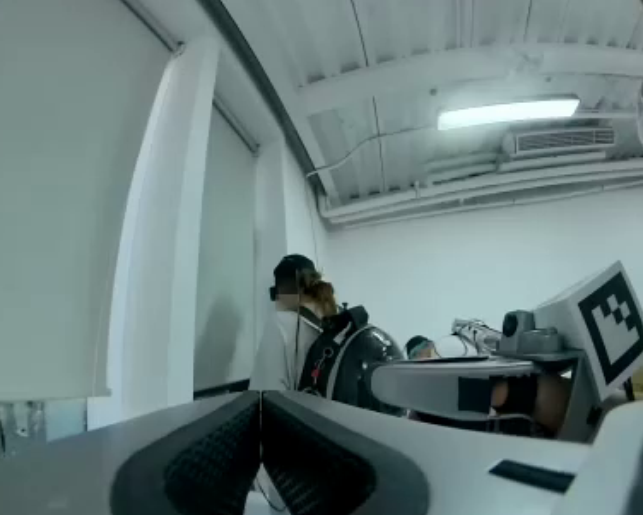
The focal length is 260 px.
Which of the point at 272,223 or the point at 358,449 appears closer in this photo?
the point at 358,449

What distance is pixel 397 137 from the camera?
221.6 centimetres

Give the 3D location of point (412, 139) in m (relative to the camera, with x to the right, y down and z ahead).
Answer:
(0.846, -1.042, 2.255)

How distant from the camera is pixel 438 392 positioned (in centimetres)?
13.8

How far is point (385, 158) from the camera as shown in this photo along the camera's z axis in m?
2.48

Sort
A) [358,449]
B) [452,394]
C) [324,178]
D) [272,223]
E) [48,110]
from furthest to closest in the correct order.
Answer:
[324,178], [272,223], [48,110], [452,394], [358,449]

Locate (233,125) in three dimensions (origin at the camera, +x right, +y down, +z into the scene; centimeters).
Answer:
(-49.5, -80.5, 139.8)

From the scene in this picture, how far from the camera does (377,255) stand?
294.6 centimetres

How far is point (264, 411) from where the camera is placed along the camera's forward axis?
0.09 metres

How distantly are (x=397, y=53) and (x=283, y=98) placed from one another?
80.9 centimetres

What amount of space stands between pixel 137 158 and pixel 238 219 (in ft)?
2.18

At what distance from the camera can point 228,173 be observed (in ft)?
4.12

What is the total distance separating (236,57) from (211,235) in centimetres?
98.1

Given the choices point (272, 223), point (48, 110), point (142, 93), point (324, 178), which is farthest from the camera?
point (324, 178)

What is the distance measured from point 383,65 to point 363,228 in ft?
5.88

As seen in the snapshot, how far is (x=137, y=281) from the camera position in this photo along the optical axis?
53.9 cm

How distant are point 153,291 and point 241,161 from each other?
1142 millimetres

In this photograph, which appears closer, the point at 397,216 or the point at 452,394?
the point at 452,394

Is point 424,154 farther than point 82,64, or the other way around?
point 424,154

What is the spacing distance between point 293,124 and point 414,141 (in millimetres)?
1192

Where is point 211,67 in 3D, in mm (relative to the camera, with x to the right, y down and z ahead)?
(-398, -777, 843)

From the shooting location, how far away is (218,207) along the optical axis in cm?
111.0

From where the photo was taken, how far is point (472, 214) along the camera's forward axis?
111.72 inches
